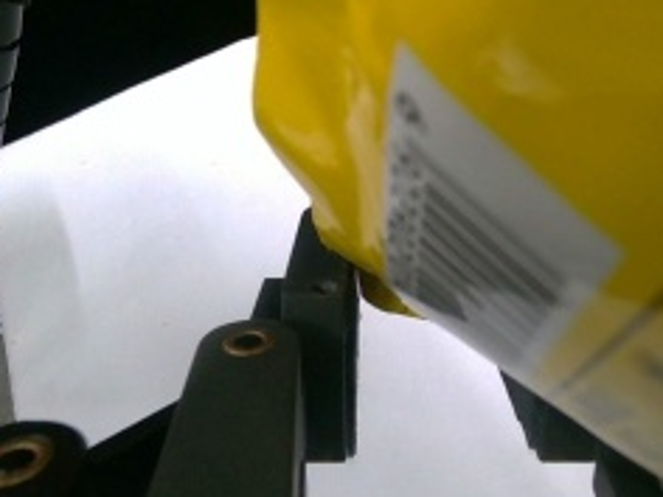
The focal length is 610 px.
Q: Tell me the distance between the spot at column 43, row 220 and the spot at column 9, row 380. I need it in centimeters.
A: 9.6 centimeters.
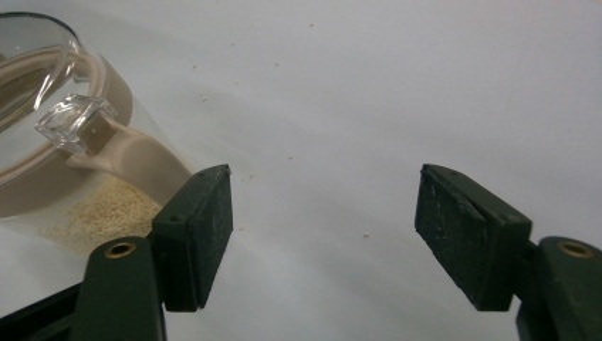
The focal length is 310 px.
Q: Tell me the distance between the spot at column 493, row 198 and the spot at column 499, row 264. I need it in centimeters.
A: 1.7 centimeters.
